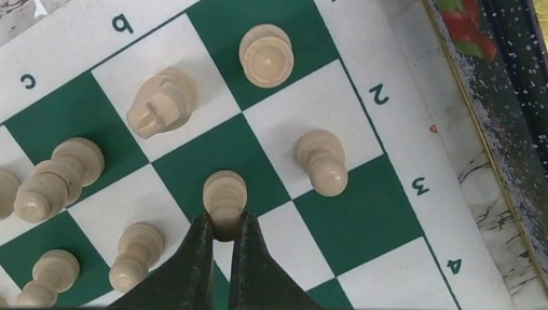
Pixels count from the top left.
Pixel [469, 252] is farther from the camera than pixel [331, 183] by 3.2 cm.
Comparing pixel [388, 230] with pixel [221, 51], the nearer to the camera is pixel [221, 51].
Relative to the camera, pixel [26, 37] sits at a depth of 14.8 cm.
